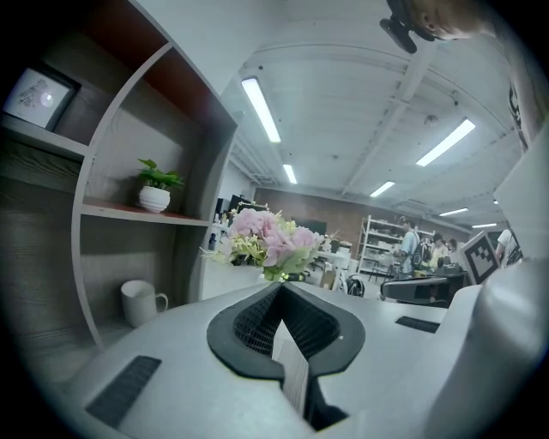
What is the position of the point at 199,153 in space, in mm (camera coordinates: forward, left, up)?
(322, 226, 193)

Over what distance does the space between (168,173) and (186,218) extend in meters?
0.097

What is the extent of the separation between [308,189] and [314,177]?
2.124 ft

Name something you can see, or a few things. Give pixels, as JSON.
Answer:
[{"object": "flowers", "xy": [271, 240]}]

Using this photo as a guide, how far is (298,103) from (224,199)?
3194mm

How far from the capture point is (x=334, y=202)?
14.639 feet

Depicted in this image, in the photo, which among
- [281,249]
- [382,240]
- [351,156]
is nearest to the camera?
[281,249]

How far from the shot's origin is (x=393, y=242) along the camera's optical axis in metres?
3.524

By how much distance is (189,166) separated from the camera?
12.45 inches

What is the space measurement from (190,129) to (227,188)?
13.141 feet

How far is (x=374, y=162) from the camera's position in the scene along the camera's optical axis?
2449 mm

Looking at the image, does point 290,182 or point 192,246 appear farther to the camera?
point 290,182

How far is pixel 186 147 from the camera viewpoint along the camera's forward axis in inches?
11.47

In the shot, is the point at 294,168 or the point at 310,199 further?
the point at 310,199

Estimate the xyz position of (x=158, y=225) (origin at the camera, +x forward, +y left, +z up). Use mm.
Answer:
(265, 305, -18)

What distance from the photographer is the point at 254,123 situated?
7.140ft

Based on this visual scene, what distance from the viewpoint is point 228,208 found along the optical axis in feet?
13.366

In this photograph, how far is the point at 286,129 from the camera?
2.241m
